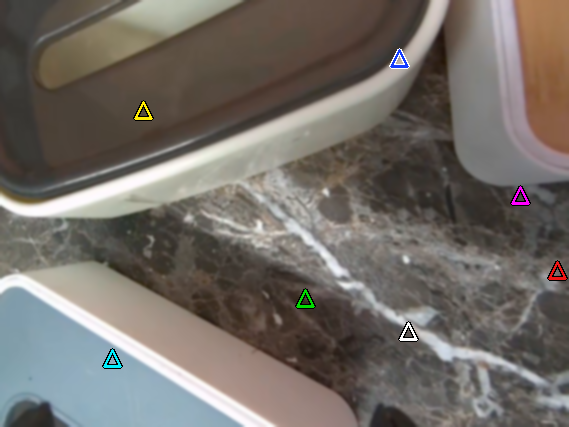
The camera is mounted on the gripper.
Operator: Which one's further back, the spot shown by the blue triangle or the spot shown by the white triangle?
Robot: spot shown by the white triangle
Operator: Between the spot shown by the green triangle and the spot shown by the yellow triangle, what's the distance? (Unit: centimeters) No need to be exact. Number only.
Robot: 12
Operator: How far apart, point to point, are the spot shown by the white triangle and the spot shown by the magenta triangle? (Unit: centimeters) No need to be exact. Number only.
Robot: 7
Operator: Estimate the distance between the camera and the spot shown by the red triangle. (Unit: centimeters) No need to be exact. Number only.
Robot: 19
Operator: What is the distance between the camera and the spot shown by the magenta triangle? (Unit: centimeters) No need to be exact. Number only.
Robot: 19
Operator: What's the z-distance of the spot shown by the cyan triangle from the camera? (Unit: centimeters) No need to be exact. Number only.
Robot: 15
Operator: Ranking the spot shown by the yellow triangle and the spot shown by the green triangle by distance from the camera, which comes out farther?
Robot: spot shown by the green triangle
